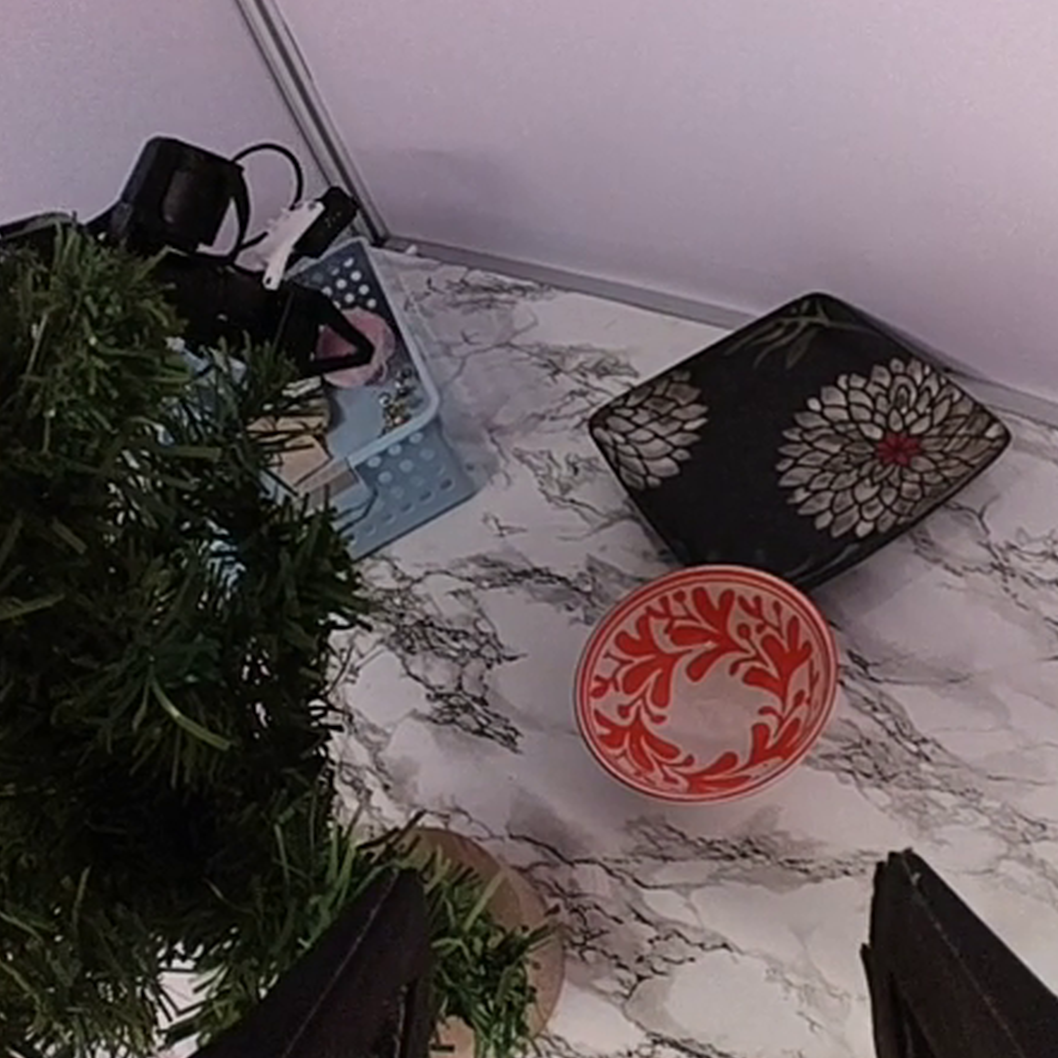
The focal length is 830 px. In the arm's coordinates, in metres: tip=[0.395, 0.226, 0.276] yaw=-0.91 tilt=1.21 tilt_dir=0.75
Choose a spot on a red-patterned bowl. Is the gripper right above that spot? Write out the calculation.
Red-patterned bowl: pixel (707, 676)
Where the gripper would land: (797, 1040)
Gap right in the picture ≈ -0.028 m
Gap up in the picture ≈ 0.175 m
Picture right, in the arm's axes = (cos(yaw), sin(yaw)) = (cos(-0.91), sin(-0.91)) = (0.614, -0.790)
Picture up, in the arm's axes = (-sin(yaw), cos(yaw)) = (0.790, 0.614)
Move = gap right × picture right + gap up × picture up = -0.028 × (0.614, -0.790) + 0.175 × (0.790, 0.614) = (0.121, 0.130) m
Target = tip + move = (0.395, 0.226) + (0.121, 0.130) = (0.516, 0.356) m
Distance to move = √(0.121² + 0.130²) = 0.178 m
Lined up (within 0.02 m)? 0.178 ≥ 0.02, so no
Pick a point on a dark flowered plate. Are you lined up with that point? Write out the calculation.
Dark flowered plate: pixel (783, 453)
Where the gripper would land: (797, 1040)
Gap right in the picture ≈ 0.027 m
Gap up in the picture ≈ 0.318 m
Picture right, in the arm's axes = (cos(yaw), sin(yaw)) = (cos(-0.91), sin(-0.91)) = (0.614, -0.790)
Picture up, in the arm's axes = (-sin(yaw), cos(yaw)) = (0.790, 0.614)
Move = gap right × picture right + gap up × picture up = 0.027 × (0.614, -0.790) + 0.318 × (0.790, 0.614) = (0.268, 0.174) m
Target = tip + move = (0.395, 0.226) + (0.268, 0.174) = (0.663, 0.400) m
Distance to move = √(0.268² + 0.174²) = 0.320 m
Lined up (within 0.02 m)? 0.320 ≥ 0.02, so no
